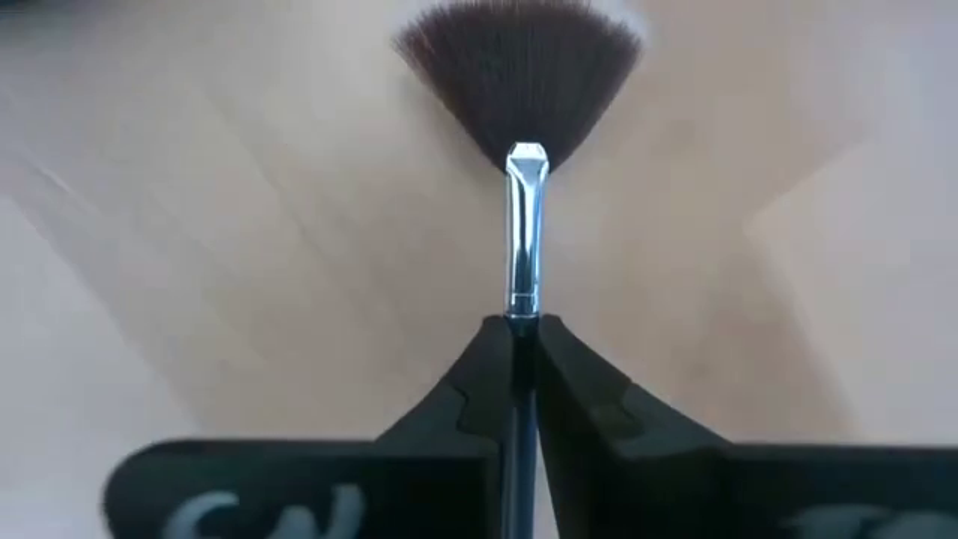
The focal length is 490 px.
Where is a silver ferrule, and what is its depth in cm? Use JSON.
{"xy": [527, 162], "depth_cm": 10.6}
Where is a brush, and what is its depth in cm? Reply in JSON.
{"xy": [524, 62], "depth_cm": 10.7}
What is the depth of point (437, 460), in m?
0.035
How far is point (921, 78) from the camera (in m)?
0.128
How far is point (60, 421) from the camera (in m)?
0.108
